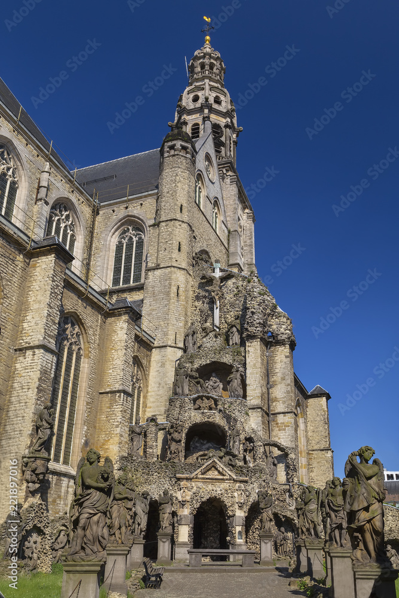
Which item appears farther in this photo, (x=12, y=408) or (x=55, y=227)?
(x=55, y=227)

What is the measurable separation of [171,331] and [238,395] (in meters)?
4.57

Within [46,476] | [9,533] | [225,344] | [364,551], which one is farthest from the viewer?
[225,344]

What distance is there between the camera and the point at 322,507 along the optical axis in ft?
51.8

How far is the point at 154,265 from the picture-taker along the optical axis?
86.4 ft

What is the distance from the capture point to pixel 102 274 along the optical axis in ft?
95.0

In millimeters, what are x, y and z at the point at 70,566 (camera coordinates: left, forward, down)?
(1785, 7164, 3715)

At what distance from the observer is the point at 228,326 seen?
83.9 ft

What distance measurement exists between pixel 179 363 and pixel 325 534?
1111cm

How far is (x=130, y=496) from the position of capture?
12188 millimetres

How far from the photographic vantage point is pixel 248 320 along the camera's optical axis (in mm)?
24000

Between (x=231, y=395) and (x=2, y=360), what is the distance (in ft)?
34.3

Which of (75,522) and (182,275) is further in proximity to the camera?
(182,275)

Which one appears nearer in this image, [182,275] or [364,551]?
[364,551]

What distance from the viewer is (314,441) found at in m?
30.9

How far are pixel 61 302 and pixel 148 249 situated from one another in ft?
31.1

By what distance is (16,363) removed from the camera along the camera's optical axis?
1563cm

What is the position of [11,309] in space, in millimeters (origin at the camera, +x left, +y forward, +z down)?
(5826, 15961, 324)

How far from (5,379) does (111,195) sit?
1873 cm

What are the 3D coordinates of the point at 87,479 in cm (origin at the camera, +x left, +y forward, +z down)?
(170, 780, 273)

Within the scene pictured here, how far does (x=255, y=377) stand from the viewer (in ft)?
74.8

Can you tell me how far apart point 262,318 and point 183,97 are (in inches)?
1124

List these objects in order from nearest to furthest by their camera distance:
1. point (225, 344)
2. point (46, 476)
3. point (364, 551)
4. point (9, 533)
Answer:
1. point (364, 551)
2. point (9, 533)
3. point (46, 476)
4. point (225, 344)
